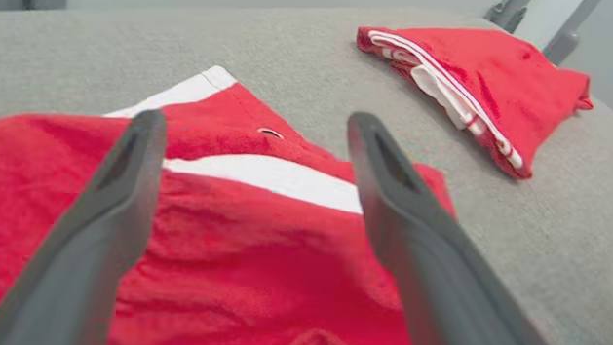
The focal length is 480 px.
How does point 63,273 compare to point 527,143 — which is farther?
point 527,143

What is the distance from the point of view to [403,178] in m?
0.088

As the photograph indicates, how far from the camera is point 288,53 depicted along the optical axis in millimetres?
382

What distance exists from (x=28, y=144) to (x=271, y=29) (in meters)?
0.258

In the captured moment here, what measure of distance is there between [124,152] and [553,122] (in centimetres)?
40.5

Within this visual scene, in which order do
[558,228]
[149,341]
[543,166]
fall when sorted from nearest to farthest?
[149,341] < [558,228] < [543,166]

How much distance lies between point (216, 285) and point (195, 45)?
22.8cm

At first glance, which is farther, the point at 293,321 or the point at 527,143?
the point at 527,143

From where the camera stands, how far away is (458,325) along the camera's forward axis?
6.7 cm

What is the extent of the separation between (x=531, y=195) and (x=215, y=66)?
0.248 metres

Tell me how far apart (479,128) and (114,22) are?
0.284 metres

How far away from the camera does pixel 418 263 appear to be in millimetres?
75

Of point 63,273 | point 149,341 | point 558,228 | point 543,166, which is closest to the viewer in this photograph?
point 63,273

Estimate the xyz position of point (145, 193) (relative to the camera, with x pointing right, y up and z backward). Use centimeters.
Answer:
(-2.9, -0.4, -8.6)

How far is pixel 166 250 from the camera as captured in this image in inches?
6.51

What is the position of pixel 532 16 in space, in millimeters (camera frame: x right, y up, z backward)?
(506, 349, -1064)

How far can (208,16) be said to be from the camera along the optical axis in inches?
15.18

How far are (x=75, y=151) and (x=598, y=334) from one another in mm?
309

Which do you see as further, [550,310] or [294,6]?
[294,6]

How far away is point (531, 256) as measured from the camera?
12.76 inches

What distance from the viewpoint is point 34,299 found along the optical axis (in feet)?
0.210

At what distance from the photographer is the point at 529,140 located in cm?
38.7

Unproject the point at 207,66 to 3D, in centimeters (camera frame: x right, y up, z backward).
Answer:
(-7.0, 7.4, -33.0)
